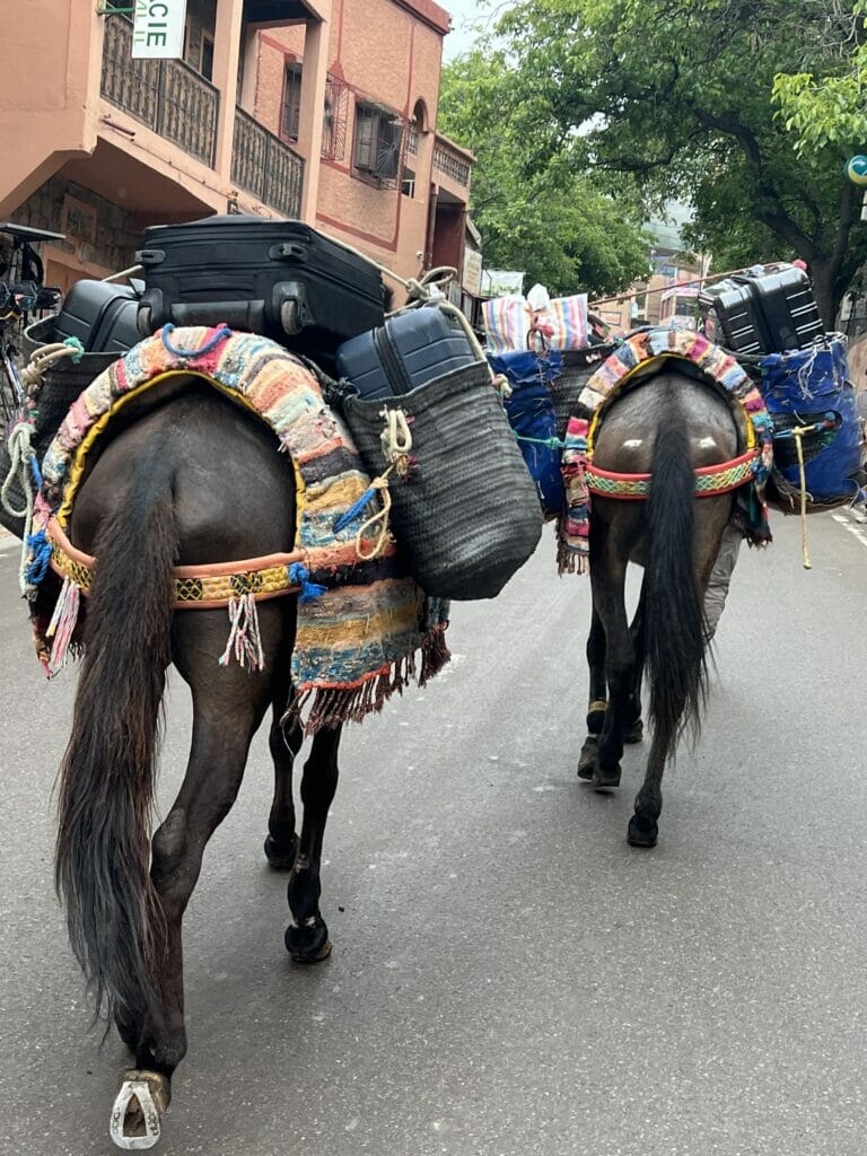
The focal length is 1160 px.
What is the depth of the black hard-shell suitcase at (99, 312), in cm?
310.9
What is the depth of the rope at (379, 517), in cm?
268.6
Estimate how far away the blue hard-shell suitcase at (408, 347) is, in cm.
289.6
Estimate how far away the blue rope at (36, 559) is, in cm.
278.9
